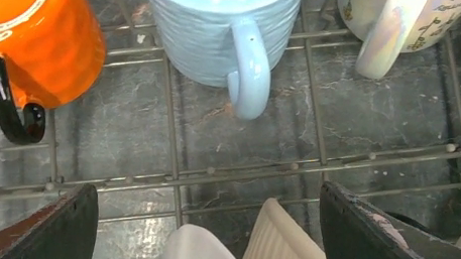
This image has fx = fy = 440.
If you had to nudge the orange mug at x=5, y=6 out of the gripper's reach, which direction, right or left, in the camera frame would you nudge it?
1. left
2. right
1
Which of the image's two halves, left or right, should you print if you want the orange mug at x=5, y=6 in the print?
1. left
2. right
1
